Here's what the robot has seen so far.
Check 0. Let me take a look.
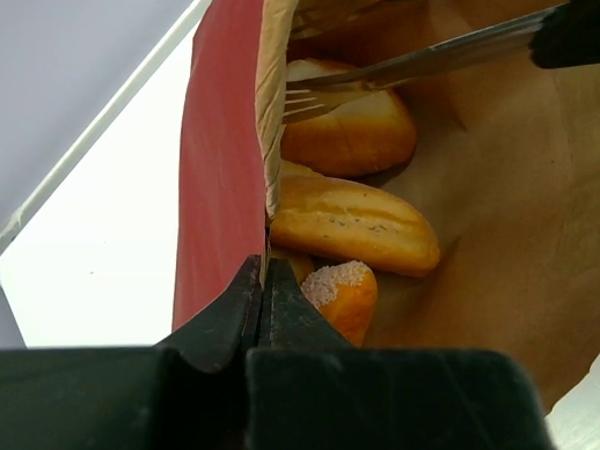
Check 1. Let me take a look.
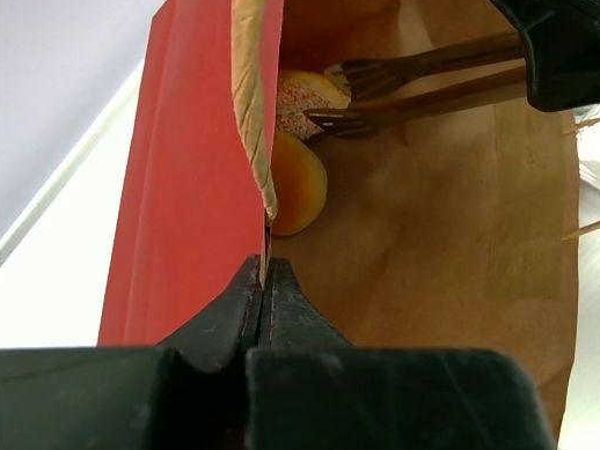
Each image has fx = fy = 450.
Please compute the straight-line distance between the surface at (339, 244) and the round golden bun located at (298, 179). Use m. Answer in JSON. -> {"estimate_m": 0.062}
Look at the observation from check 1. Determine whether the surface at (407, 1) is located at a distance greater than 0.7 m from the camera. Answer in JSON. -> {"estimate": false}
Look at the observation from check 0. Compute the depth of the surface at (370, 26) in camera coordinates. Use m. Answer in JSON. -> {"estimate_m": 0.325}
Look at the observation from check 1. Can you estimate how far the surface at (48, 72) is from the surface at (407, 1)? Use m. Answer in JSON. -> {"estimate_m": 0.371}
